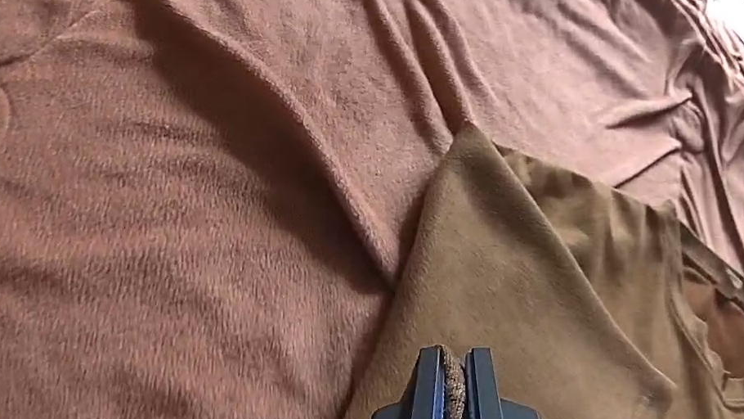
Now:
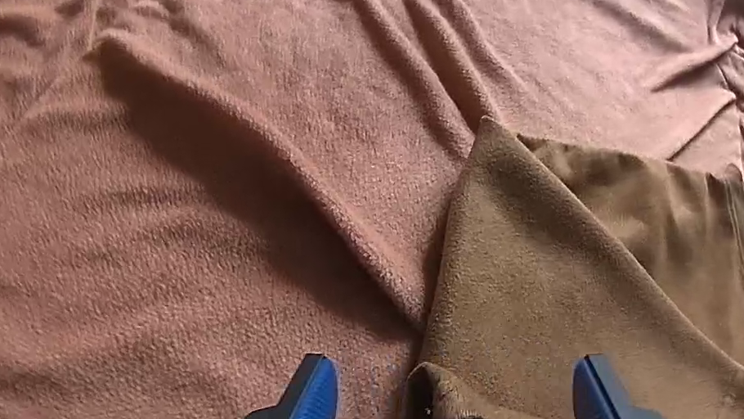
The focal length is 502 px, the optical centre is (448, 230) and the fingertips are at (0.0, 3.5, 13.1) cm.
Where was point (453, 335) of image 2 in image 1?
[423, 291]
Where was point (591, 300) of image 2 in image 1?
[536, 288]
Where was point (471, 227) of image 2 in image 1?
[445, 207]
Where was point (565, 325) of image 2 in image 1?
[512, 304]
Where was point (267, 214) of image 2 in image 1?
[273, 166]
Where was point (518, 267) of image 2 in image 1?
[479, 248]
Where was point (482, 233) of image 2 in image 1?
[454, 214]
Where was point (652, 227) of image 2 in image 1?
[593, 239]
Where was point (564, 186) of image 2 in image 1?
[525, 190]
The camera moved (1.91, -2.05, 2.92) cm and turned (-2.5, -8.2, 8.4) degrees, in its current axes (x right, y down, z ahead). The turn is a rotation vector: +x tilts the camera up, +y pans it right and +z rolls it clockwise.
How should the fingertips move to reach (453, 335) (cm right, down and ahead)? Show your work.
Match in image 1: (423, 291)
Lens distortion: small
With the camera's turn undone = (423, 291) rotated by (2.5, 8.2, -8.4) degrees = (502, 267)
Disparity in y = 267 - 335 = -68 px
Pixels from centre = 267 - 230 = 37 px
Depth = (focal length · move down - pixels from centre · move ahead) / disparity = (502 · (-2.05) - 37 · 2.92) / (-68) = (-1029.1 - 108.04) / (-68) = -1137.14 / (-68) = 16.7 cm
Right of the camera = (x - centre x) · depth / focal length = (453 - 448) · 16.7 / 502 = 0.2 cm
Down from the camera = (y - centre y) · depth / focal length = (335 - 230) · 16.7 / 502 = 3.5 cm
From the fingertips = (right, down, depth) - fingertips = (0.2, 3.5, 16.7) - (0.0, 3.5, 13.1) = (0.2, 0.0, 3.6) cm
Between the fingers? no
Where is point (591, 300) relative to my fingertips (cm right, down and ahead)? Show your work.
Match in image 1: (536, 288)
Lens distortion: small
With the camera's turn undone = (536, 288) rotated by (2.5, 8.2, -8.4) degrees = (618, 248)
Disparity in y = 248 - 300 = -52 px
Pixels from centre = 248 - 230 = 18 px
Depth = (focal length · move down - pixels from centre · move ahead) / disparity = (502 · (-2.05) - 18 · 2.92) / (-52) = (-1029.1 - 52.56) / (-52) = -1081.66 / (-52) = 20.8 cm
Right of the camera ≈ 6.1 cm
Down from the camera ≈ 3.0 cm
From the fingertips = (right, down, depth) - fingertips = (6.1, 3.0, 20.8) - (0.0, 3.5, 13.1) = (6.1, -0.5, 7.7) cm
Between the fingers? no
